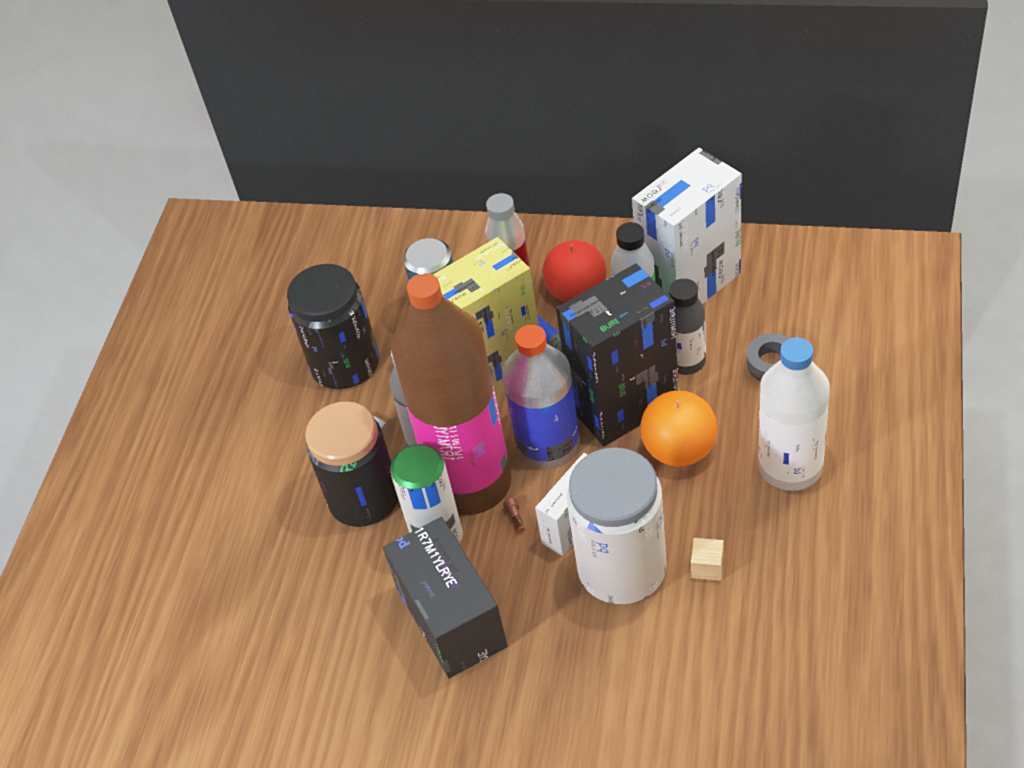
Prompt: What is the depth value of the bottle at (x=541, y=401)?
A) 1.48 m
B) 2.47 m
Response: A)

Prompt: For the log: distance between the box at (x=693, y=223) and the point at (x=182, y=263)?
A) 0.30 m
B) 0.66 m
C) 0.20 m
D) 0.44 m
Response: B)

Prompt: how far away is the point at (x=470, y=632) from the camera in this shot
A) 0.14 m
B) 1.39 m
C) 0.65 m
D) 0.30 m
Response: B)

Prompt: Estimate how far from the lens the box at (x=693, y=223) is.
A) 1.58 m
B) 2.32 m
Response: A)

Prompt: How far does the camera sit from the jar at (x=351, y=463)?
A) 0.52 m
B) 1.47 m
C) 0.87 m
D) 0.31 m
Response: B)

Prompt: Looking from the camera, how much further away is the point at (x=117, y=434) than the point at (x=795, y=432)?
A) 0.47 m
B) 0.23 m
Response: B)

